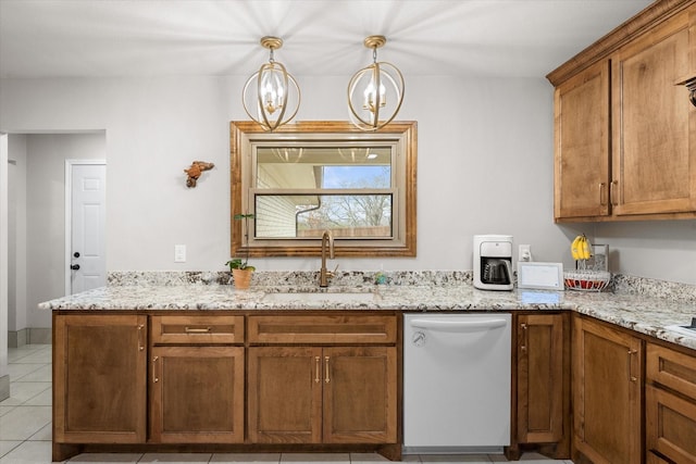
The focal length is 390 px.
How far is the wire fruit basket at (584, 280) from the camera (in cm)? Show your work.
Edge pixels: (563, 279), (610, 281)
Physical size ~ 29.7 cm
Apparent size = sqrt((610 - 563)**2 + (281 - 279)**2) = 47 px
Depth = focal length * physical size / apparent size = 390 * 29.7 / 47 = 246.4 cm
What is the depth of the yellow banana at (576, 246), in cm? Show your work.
Edge pixels: (577, 236), (577, 260)
Physical size ~ 16.1 cm
Apparent size = 260 - 236 = 24 px
Depth = focal length * physical size / apparent size = 390 * 16.1 / 24 = 261.6 cm
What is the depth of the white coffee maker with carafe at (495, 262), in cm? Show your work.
Edge pixels: (492, 234), (492, 290)
Physical size ~ 35.9 cm
Apparent size = 290 - 234 = 56 px
Depth = focal length * physical size / apparent size = 390 * 35.9 / 56 = 250.0 cm
